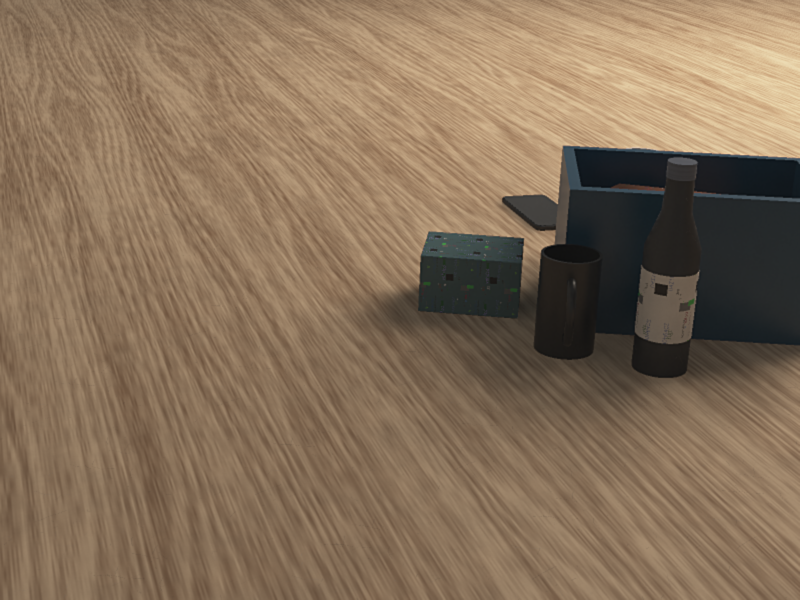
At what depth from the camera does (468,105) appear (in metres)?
2.637

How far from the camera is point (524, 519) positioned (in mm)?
1130

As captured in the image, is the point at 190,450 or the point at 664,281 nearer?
the point at 190,450

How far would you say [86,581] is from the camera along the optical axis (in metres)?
1.019

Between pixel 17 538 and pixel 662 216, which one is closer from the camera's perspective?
pixel 17 538

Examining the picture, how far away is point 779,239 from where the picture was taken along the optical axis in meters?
1.477

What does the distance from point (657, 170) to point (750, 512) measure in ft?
1.980

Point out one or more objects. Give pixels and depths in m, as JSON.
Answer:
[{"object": "mug", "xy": [567, 301], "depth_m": 1.400}, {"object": "bottle", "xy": [669, 279], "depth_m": 1.379}]

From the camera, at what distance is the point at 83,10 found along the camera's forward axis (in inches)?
140.19

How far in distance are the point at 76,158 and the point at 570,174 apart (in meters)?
0.962

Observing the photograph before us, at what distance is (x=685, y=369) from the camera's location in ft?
4.692

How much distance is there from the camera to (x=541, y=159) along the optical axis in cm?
226.2

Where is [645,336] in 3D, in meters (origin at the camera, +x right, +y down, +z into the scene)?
(0.261, 0.039, 1.413)

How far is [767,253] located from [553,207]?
1.727 ft

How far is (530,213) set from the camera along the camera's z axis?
1.937 meters

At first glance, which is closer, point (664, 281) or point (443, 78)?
point (664, 281)

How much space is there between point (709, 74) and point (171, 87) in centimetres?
122.2

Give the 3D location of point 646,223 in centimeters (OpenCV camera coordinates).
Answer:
(27.5, -8.5, 148.2)
